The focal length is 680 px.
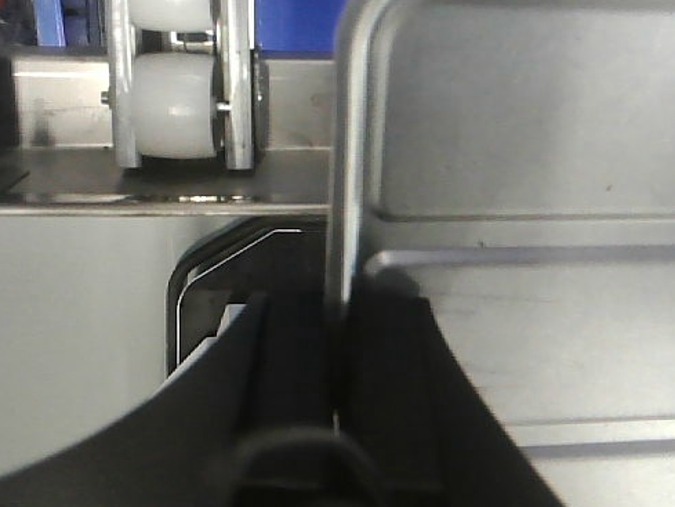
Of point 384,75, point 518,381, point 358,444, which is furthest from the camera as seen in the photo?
point 518,381

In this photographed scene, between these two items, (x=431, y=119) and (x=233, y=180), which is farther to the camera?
(x=233, y=180)

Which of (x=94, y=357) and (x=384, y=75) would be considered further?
(x=94, y=357)

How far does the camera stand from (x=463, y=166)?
117mm

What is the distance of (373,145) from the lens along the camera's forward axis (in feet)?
0.381

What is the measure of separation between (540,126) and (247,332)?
6.0cm

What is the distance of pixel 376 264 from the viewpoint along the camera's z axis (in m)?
0.123

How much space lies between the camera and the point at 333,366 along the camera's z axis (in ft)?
0.337

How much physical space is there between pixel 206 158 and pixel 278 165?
0.023m

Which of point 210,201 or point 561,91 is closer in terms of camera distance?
point 561,91

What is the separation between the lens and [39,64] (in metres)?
0.214

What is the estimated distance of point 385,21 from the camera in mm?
106

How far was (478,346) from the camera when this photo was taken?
5.43 inches

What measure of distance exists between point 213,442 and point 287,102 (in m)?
0.166

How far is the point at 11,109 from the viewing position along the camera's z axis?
0.216 metres

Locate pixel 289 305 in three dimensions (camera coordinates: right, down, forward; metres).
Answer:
(-0.008, 0.009, 0.113)

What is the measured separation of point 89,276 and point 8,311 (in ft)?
0.368

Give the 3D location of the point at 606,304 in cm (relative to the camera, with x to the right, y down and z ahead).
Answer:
(5.2, 1.0, 13.5)

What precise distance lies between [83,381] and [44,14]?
62.5 centimetres

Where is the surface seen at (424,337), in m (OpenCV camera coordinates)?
(0.013, 0.013, 0.105)

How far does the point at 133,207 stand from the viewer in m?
0.198

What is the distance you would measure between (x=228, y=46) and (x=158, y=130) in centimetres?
3.3

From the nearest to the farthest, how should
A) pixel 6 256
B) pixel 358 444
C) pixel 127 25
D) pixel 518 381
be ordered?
pixel 358 444, pixel 518 381, pixel 127 25, pixel 6 256
